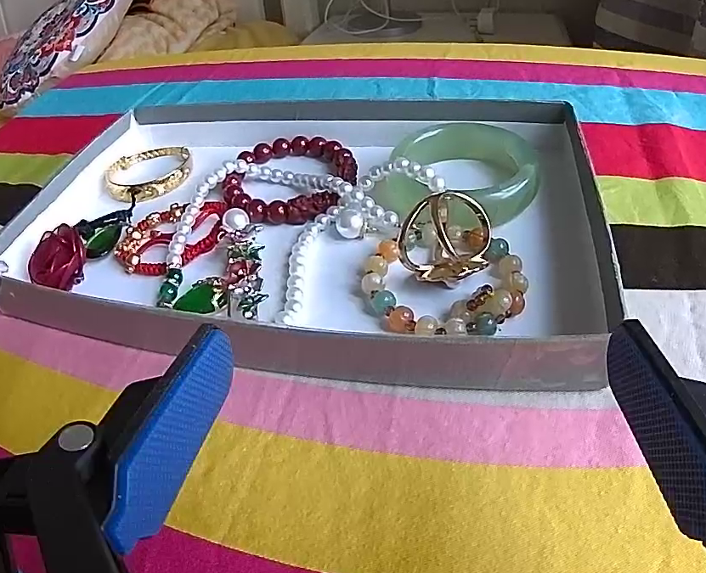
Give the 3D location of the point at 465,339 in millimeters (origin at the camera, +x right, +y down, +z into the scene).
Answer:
(34, 17, 160)

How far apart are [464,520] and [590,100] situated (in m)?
0.30

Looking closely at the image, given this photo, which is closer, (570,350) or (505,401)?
(570,350)

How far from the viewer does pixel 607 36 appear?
2.207 ft

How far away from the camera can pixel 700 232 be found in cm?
21.8

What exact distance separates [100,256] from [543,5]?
1020mm

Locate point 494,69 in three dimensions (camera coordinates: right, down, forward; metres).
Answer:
(0.111, -0.172, 0.381)

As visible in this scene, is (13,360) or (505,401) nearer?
(505,401)

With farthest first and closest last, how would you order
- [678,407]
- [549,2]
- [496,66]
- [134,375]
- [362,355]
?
1. [549,2]
2. [496,66]
3. [134,375]
4. [362,355]
5. [678,407]

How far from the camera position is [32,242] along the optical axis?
256mm

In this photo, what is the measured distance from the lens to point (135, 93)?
441 mm

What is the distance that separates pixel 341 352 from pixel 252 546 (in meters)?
0.07

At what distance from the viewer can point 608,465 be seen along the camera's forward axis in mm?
151

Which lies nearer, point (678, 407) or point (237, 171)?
point (678, 407)

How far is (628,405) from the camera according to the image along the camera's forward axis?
0.313 ft

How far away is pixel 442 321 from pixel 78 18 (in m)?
0.92

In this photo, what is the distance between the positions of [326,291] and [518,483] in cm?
11.3

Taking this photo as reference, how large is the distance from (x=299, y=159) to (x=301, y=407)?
6.68 inches

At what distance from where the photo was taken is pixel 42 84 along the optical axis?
0.78 metres

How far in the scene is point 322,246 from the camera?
0.25 m

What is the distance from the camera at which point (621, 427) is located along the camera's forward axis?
0.16 metres

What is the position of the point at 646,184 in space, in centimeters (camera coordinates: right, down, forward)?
(16.1, -5.2, 25.1)

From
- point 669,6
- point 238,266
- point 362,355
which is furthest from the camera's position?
point 669,6
